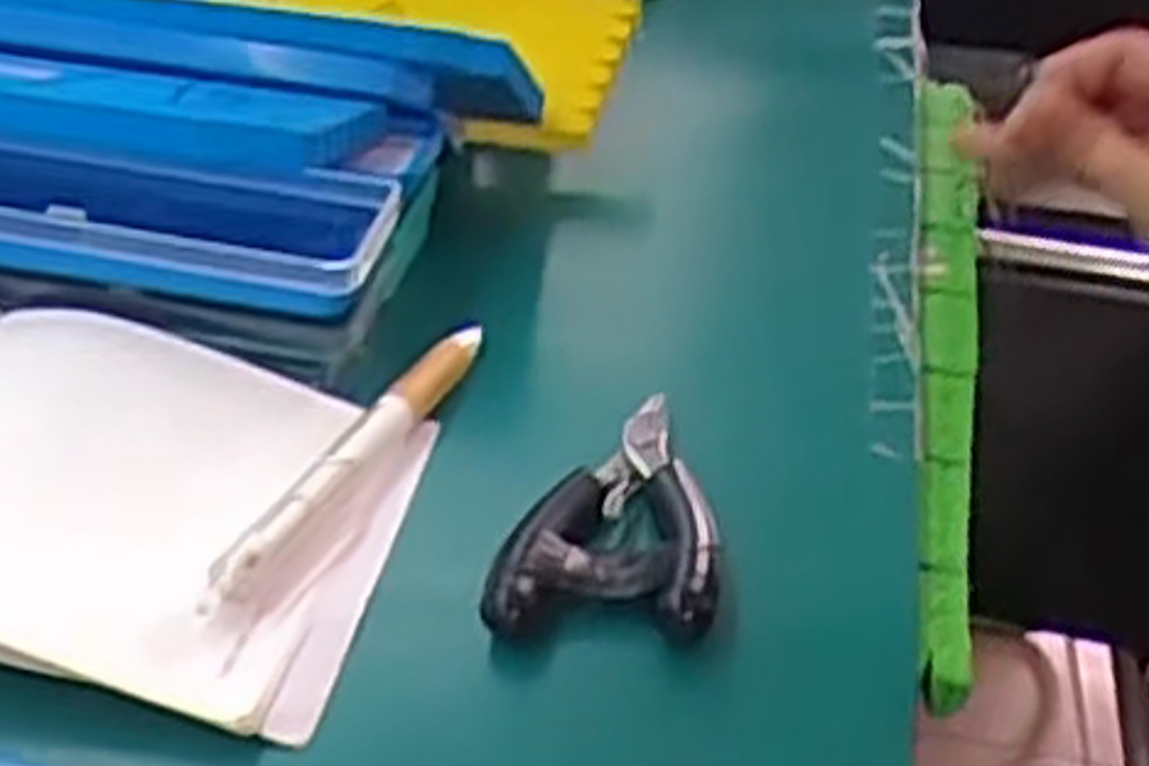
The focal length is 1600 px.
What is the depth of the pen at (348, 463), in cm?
41.1
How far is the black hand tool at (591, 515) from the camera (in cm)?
39.6
